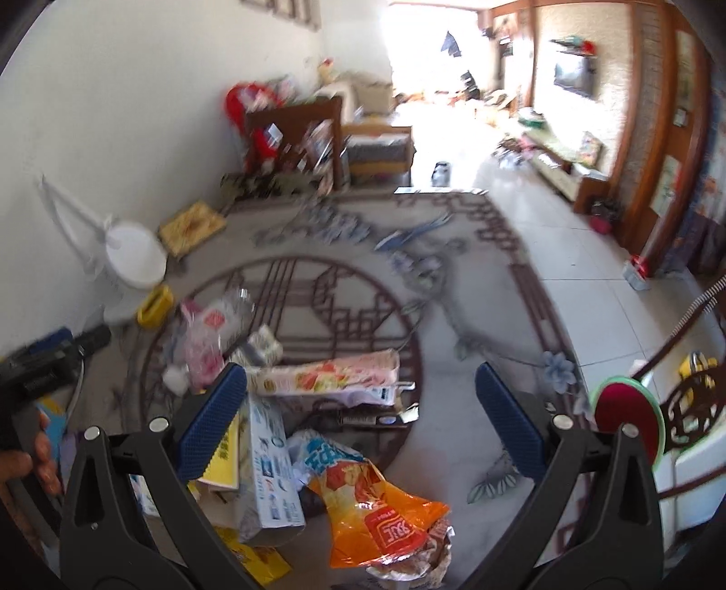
Quick one: depth of the surface at column 389, row 84? Give it in mm. A rough figure will do. roughly 2866 mm
I need the depth offset of the surface at column 127, row 253 relative to the surface at column 436, row 392, please. Give it in mm. A rough figure will do. roughly 102 mm
What's the depth of the surface at column 549, row 168 in this frame? Give it in mm. A rough figure will do. roughly 2203 mm
Judging from the image, how far is the surface at column 389, row 84 from the surface at column 410, row 206? Give it in mm. A rough figure will do. roughly 3284 mm
Compare the depth of the surface at column 410, row 206 and the surface at column 539, row 179. Which is farther? the surface at column 539, row 179
I'd like to know the distance between the surface at column 309, row 247 and the surface at column 539, row 179. Give it in mm. A rough figure will do. roughly 2939 mm
Tell me how far into the scene the surface at column 309, row 247 sits, measured from the camera. Give it in mm. A rough figure will do. roughly 520 mm
